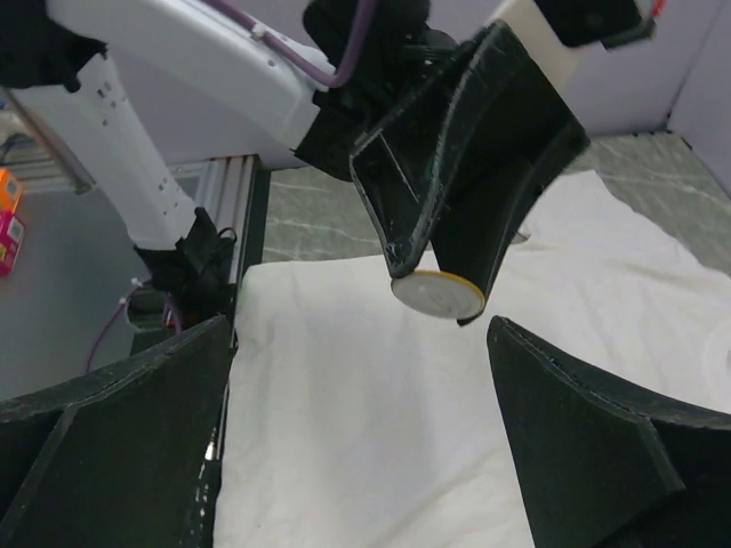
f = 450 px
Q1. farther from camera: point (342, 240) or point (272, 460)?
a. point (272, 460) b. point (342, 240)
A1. b.

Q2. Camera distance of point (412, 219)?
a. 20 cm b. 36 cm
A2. a.

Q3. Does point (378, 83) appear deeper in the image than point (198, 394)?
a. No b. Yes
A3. b.

